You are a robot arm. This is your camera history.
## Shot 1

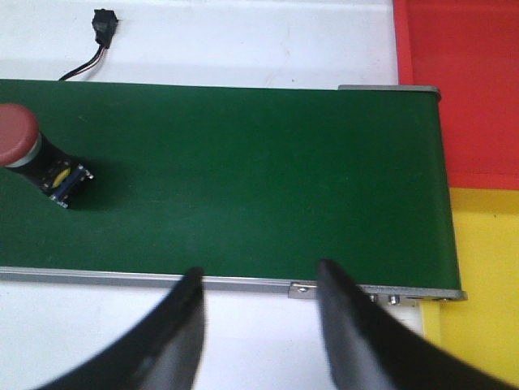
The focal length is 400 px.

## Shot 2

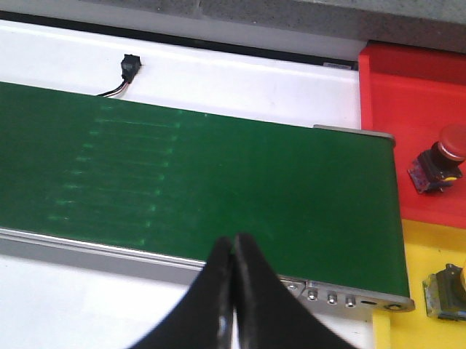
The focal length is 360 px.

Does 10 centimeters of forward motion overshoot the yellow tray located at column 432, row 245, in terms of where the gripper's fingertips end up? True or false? false
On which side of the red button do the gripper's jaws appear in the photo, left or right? left
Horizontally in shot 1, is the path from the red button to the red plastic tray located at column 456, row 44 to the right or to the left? right
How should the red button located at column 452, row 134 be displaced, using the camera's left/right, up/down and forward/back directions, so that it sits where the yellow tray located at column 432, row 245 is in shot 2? 1.1 centimeters to the left / 10.8 centimeters down / 1.4 centimeters forward
